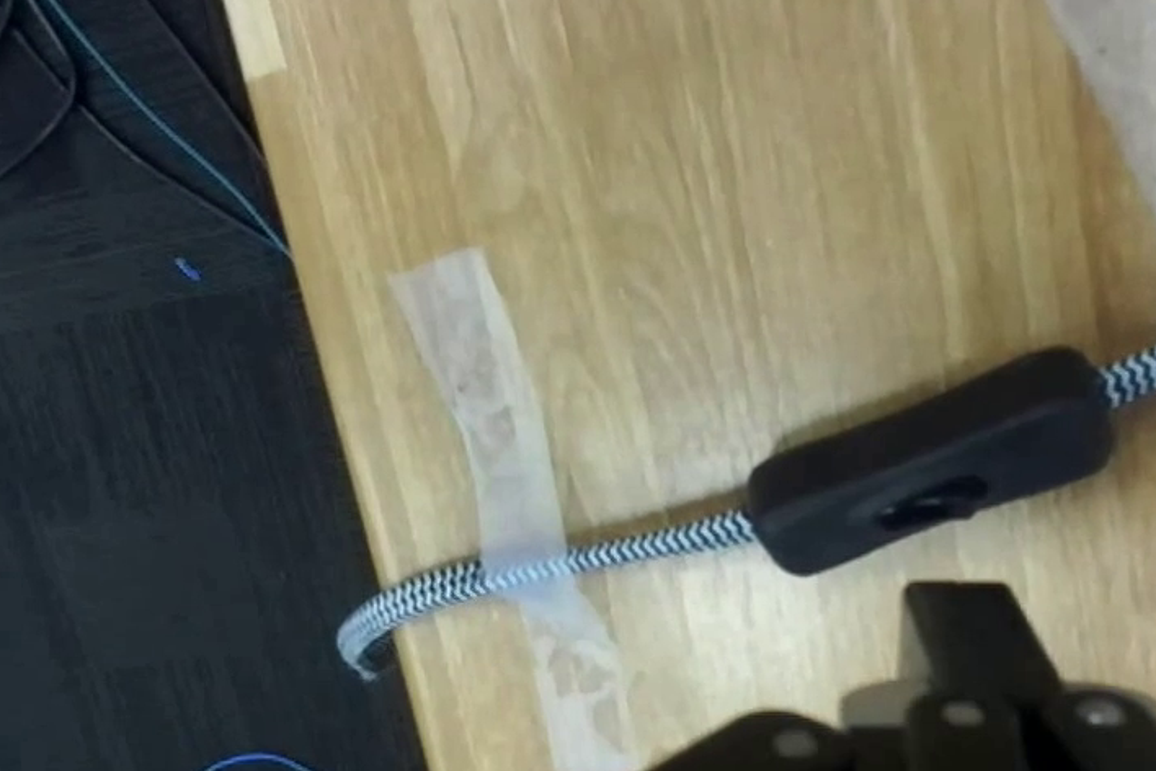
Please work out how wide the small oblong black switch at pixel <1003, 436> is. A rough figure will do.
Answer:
2 cm
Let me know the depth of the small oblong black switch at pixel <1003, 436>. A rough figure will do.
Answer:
18 cm
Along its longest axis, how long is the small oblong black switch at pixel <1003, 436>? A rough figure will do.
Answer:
6 cm
